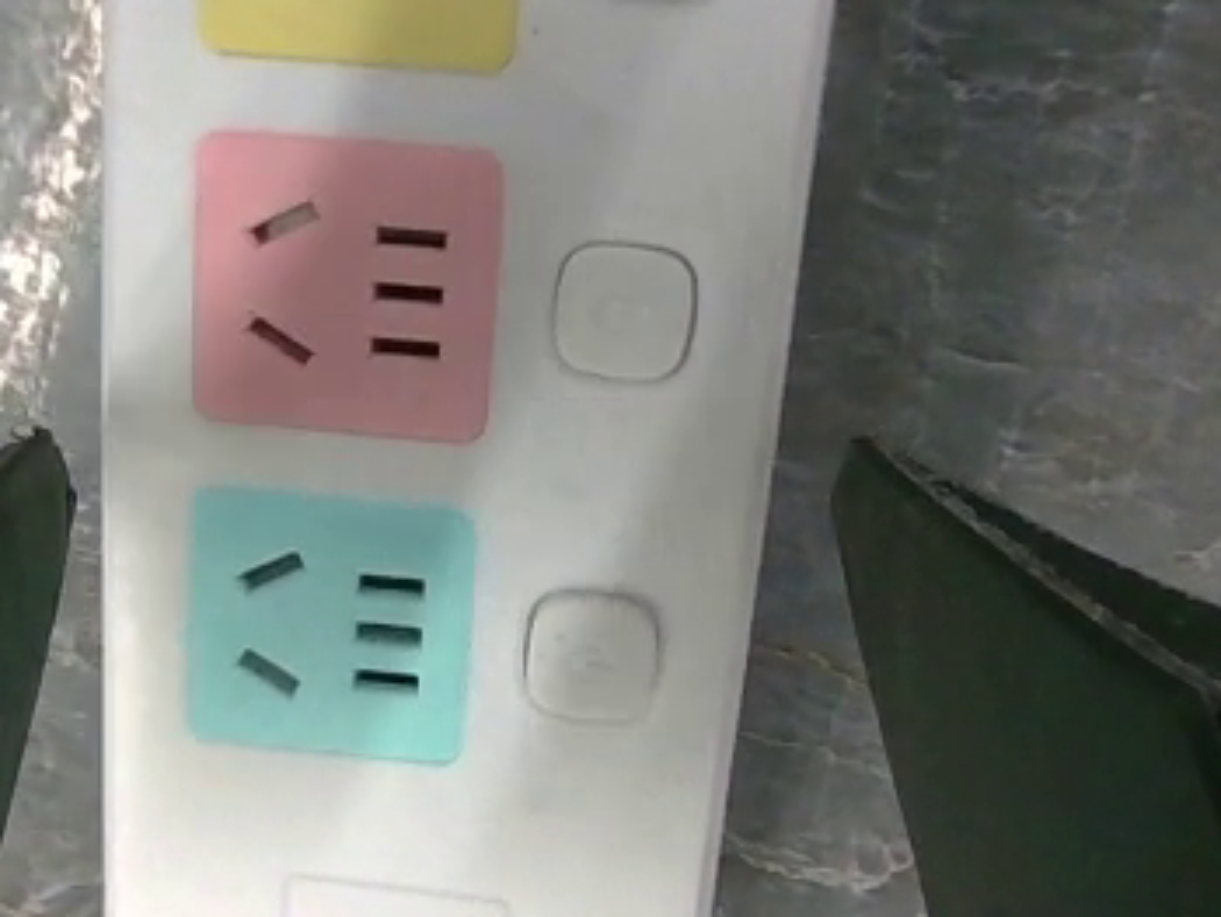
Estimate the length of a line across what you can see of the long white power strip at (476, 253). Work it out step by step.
Actual size: about 7.6 cm
Edges: (105, 247), (796, 260)
Size in pixels = sqrt((796 - 105)^2 + (260 - 247)^2) = 691 px
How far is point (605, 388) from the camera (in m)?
0.152
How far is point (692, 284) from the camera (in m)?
0.148
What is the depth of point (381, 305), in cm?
15.1
